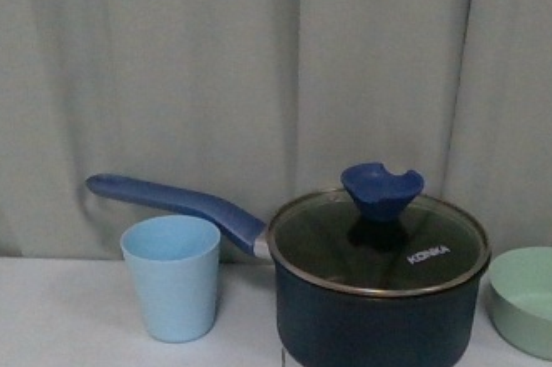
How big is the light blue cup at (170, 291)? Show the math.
True size ≈ 10.3 cm
Edges: (170, 216), (170, 341)
Size in pixels = 341 - 216 = 125 px
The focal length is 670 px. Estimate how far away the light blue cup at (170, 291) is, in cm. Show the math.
Distance from the camera = focal length · true size / size in pixels = 670 · 10.3 / 125 = 55.2 cm
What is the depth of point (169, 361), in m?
0.529
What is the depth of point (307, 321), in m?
0.494
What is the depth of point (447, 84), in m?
0.533
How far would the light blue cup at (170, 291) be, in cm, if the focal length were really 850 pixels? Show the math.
Distance from the camera = focal length · true size / size in pixels = 850 · 10.3 / 125 = 70.0 cm
